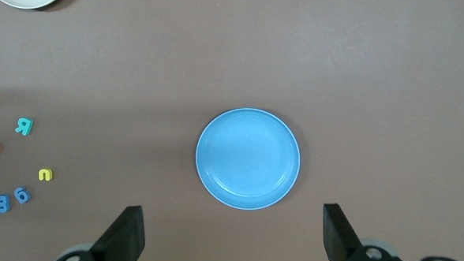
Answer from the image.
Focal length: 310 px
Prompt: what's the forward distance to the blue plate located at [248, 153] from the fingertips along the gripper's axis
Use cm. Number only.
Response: 42.2

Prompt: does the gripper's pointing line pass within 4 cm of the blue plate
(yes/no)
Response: No.

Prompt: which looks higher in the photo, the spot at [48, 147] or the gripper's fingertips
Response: The spot at [48, 147].

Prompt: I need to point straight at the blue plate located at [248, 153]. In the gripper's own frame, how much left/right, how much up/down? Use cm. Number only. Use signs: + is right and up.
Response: 0.3, -9.8

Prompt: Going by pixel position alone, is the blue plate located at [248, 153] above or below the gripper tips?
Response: Above.

